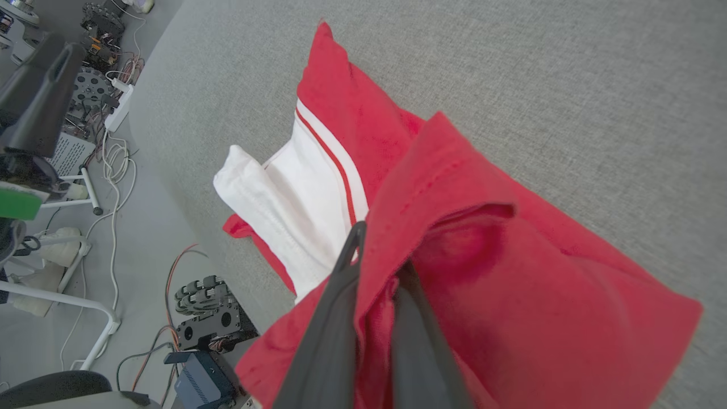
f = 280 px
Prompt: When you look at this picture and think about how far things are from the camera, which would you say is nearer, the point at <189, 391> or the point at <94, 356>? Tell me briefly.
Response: The point at <189, 391> is closer.

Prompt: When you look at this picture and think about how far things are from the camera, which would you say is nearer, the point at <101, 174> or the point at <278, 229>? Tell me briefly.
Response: The point at <278, 229> is closer.

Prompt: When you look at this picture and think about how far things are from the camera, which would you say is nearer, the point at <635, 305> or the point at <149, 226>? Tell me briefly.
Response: The point at <635, 305> is closer.

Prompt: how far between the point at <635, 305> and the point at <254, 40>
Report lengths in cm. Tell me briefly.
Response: Straight line: 36.8 cm.

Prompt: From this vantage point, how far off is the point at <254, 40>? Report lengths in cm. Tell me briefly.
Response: Maybe 29.6 cm.

